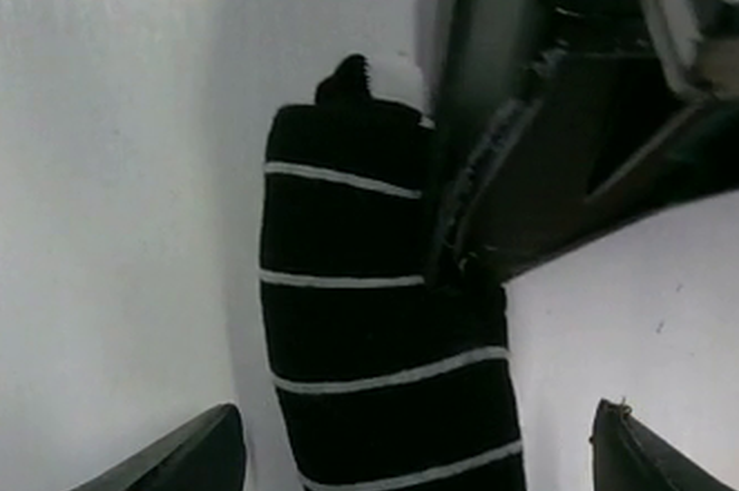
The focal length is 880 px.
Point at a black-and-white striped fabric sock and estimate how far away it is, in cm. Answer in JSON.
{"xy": [389, 362], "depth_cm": 14.0}
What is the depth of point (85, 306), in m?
0.151
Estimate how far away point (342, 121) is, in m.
0.138
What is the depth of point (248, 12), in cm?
15.3
